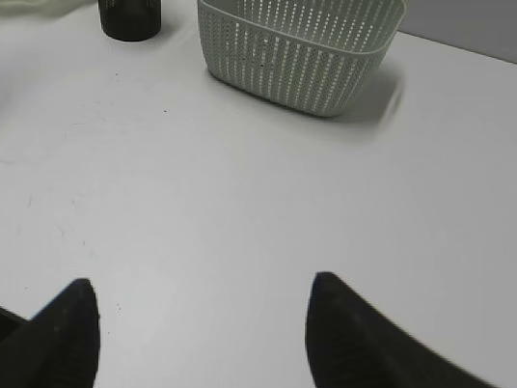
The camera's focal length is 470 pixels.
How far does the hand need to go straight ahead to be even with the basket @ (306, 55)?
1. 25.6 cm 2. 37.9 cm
2.
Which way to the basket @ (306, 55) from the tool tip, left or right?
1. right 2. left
1.
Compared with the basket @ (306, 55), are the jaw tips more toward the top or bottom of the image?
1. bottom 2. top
1.
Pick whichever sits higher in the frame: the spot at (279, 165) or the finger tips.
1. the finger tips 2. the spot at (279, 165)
2.
